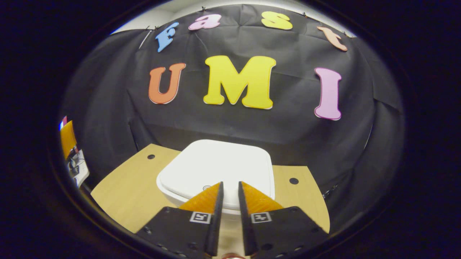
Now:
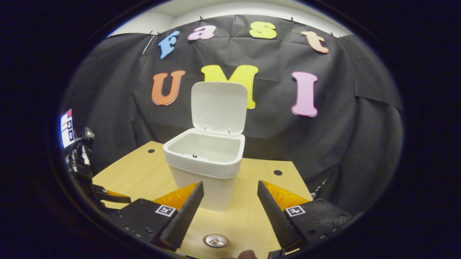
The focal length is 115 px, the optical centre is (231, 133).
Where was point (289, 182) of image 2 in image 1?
[305, 193]
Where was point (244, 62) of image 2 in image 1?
[258, 53]
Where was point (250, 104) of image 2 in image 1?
[267, 103]
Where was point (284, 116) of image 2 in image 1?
[305, 119]
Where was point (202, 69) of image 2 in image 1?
[207, 61]
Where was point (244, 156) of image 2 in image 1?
hidden
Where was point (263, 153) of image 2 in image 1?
[279, 159]
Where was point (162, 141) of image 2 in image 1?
[164, 144]
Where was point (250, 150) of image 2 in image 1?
hidden
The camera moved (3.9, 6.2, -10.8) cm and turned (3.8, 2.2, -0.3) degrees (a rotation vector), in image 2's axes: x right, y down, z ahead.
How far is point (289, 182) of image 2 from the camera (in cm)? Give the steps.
Same point in image 1: (305, 193)
Lens distortion: too large to triangulate
Depth ≈ 49.2 cm
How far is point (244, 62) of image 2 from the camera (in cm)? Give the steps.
Same point in image 1: (258, 53)
Lens distortion: too large to triangulate
Depth ≈ 55.7 cm
